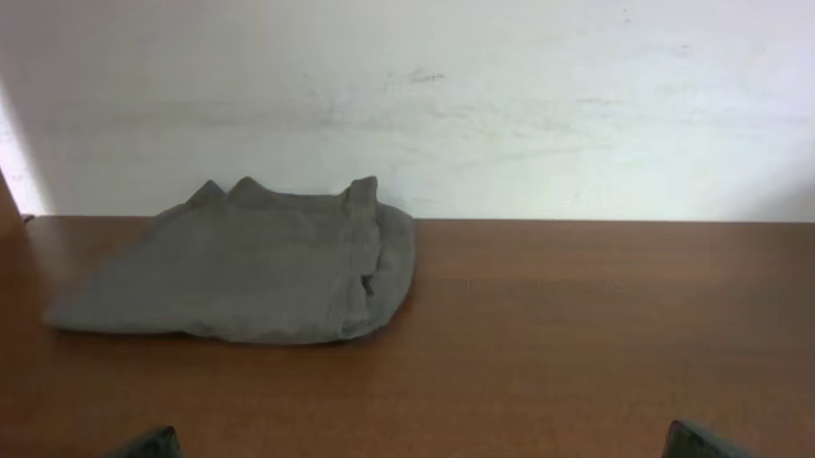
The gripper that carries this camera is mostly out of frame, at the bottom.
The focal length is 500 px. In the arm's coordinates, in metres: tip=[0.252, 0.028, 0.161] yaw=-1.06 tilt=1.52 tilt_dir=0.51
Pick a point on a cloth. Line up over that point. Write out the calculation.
Cloth: at (264, 267)
Going straight down, the gripper lands: below the picture
Error right in the picture ≈ -0.154 m
Error up in the picture ≈ 0.347 m
Picture right, in the arm's axes = (cos(yaw), sin(yaw)) = (cos(-1.06), sin(-1.06)) = (0.489, -0.872)
Picture up, in the arm's axes = (-sin(yaw), cos(yaw)) = (0.872, 0.489)
Move = error right × picture right + error up × picture up = -0.154 × (0.489, -0.872) + 0.347 × (0.872, 0.489) = (0.227, 0.304) m
New position = tip + move = (0.252, 0.028) + (0.227, 0.304) = (0.479, 0.332) m
Length of the move = √(0.227² + 0.304²) = 0.379 m
Already lined up (within 0.02 m)? 0.379 ≥ 0.02, so no
